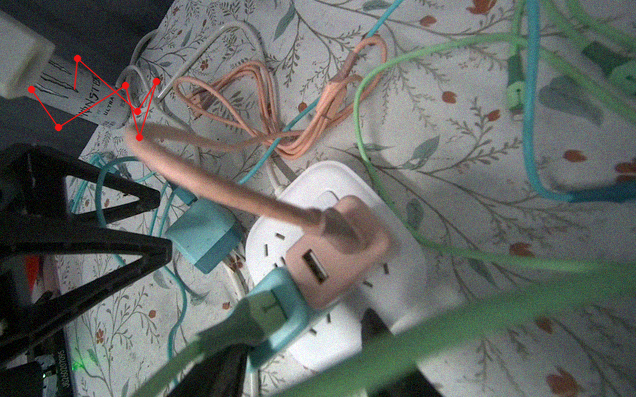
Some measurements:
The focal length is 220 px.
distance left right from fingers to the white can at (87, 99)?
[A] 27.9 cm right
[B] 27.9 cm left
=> [B] 27.9 cm left
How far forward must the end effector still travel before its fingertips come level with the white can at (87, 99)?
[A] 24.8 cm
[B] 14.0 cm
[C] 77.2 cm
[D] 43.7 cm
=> [A] 24.8 cm
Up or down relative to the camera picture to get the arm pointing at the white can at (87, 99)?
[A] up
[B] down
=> [A] up
